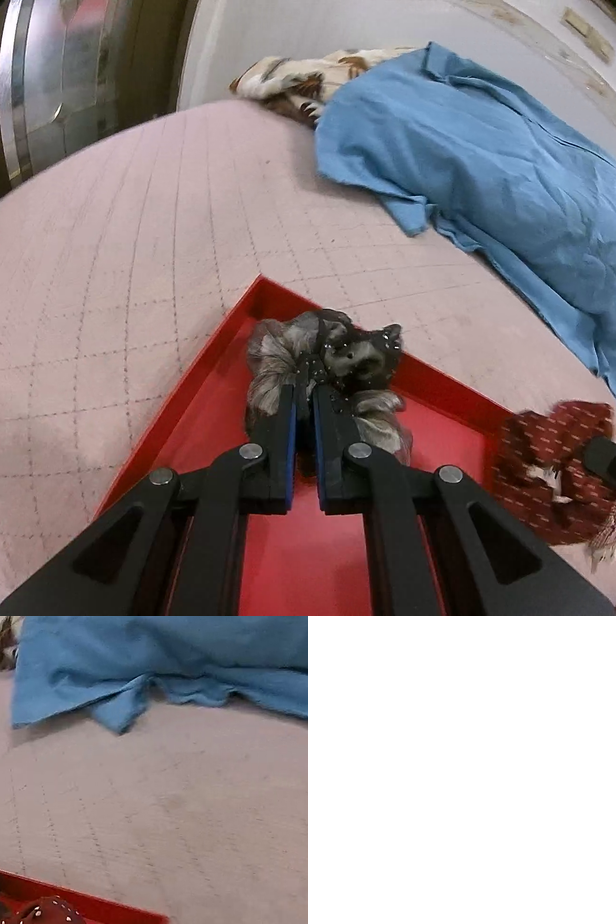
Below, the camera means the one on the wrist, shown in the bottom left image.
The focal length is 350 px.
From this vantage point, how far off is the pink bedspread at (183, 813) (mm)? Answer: 305
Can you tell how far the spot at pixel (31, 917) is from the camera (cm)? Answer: 10.9
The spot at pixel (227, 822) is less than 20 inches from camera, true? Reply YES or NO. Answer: YES
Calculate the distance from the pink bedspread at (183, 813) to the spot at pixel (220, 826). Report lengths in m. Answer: 0.036
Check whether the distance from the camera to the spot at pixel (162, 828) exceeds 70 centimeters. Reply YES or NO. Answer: NO
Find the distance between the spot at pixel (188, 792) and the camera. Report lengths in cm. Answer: 32.4
